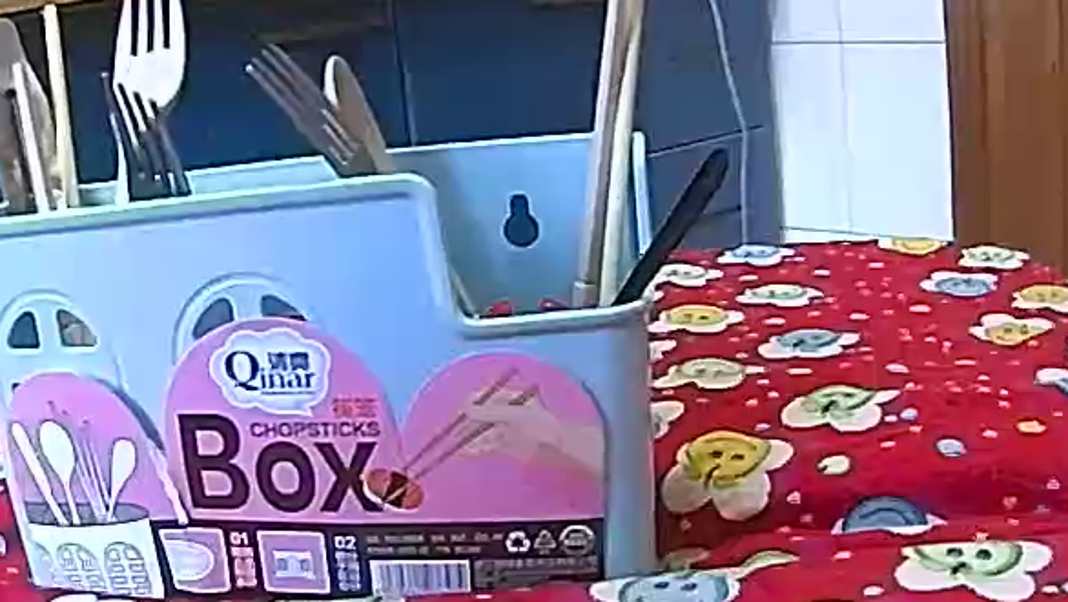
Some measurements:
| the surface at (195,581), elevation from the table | 0 mm |
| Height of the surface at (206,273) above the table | 85 mm |
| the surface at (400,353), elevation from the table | 60 mm |
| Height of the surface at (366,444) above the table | 38 mm |
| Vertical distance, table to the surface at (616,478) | 22 mm |
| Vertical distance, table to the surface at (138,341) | 69 mm |
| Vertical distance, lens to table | 136 mm |
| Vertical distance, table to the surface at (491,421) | 41 mm |
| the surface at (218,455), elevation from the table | 38 mm |
